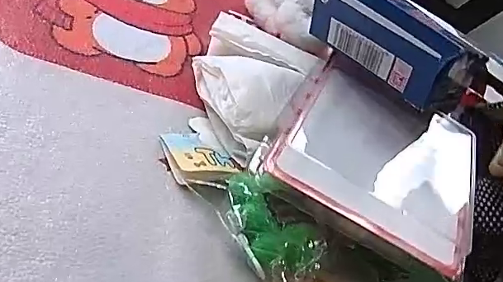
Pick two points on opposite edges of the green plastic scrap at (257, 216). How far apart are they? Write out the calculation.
Actual span ≈ 5.3 cm
Edge pixels: (227, 181), (308, 276)
Span in the image = √((308 - 227)² + (276 - 181)²) = 125 px
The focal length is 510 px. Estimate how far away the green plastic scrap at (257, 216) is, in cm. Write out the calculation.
Distance from the camera = focal length × actual span / span in the image = 510 × 5.3 / 125 = 21.6 cm
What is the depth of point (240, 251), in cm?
21.7
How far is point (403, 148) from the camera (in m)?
0.24
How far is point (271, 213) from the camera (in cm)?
21.0
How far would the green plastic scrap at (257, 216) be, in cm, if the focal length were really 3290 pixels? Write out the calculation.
Distance from the camera = focal length × actual span / span in the image = 3290 × 5.3 / 125 = 139.5 cm
